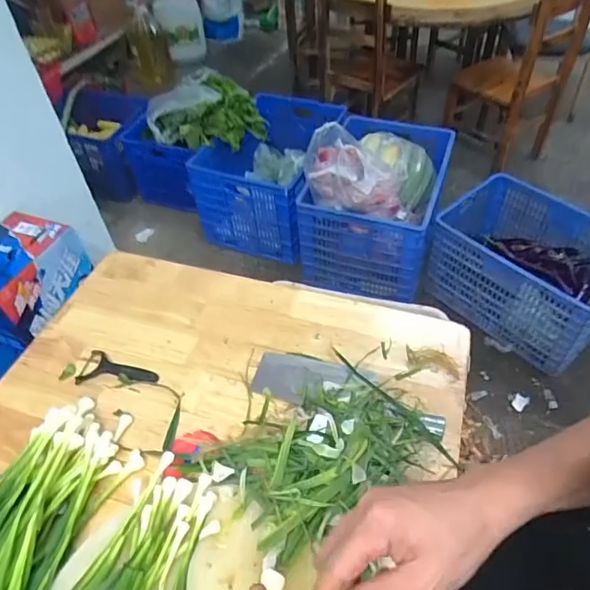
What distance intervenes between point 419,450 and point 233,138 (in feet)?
5.414

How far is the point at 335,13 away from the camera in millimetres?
2297

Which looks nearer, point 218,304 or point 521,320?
point 218,304

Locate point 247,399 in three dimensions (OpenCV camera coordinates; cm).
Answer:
(-7.9, 17.1, 80.9)

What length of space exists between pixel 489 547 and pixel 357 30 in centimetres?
268.0

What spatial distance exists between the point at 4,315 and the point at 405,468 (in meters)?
1.130

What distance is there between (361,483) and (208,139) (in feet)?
5.604

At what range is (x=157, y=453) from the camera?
0.755 meters

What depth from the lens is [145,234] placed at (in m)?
2.243

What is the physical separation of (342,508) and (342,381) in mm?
210

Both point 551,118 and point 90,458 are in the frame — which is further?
point 551,118

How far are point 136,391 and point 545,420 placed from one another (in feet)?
4.353

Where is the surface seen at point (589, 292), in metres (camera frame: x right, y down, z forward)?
(1.016, -0.012, 1.656)

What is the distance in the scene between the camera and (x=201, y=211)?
2.063 meters

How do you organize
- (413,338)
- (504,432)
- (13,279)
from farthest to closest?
(504,432)
(13,279)
(413,338)

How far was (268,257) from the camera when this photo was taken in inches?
86.59

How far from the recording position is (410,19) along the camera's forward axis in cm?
200.4

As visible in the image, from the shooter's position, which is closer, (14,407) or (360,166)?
(14,407)

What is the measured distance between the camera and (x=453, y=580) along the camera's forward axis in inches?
13.04

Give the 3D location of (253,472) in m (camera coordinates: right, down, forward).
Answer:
(-0.058, 0.245, 0.681)

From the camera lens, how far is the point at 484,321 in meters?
1.767

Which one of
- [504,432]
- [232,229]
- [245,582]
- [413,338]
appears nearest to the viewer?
[245,582]

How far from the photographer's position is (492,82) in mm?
2223
